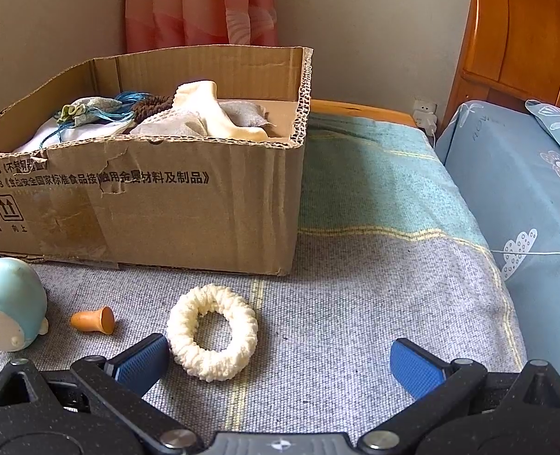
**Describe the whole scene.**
An open cardboard box holding assorted soft-looking items sits on a grey and teal cloth, with a cream ring, a small orange object and a light-blue rounded object in front of it. The black gripper with blue pads reaches in from the bottom edge. Behind are a plain wall, a reddish curtain and, on the right, wooden furniture and blue fabric.

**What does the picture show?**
A robot gripper is in front of a cream fluffy ring, a small orange object, a light-blue rounded object and an open cardboard box on a fabric-covered surface.

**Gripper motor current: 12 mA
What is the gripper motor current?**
12 mA

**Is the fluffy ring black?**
No, the fluffy ring is cream-white.

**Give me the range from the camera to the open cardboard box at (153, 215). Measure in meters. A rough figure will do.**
0.15 metres.

